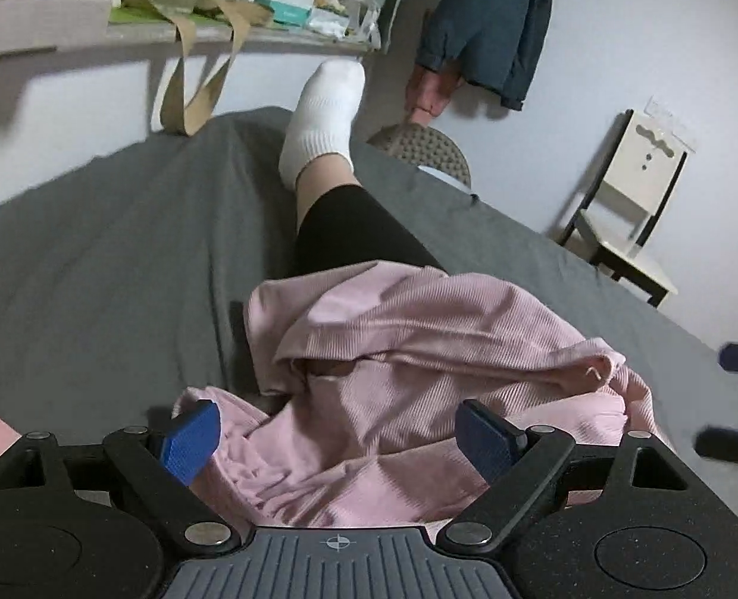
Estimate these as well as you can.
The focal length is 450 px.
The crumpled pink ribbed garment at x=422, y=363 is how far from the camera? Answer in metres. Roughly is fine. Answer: 0.25m
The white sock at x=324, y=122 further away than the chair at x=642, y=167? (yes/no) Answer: no
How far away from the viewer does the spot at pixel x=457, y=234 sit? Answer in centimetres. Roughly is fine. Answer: 65cm
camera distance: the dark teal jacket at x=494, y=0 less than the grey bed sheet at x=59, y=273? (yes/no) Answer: no
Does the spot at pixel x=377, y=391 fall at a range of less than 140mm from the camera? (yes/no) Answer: no
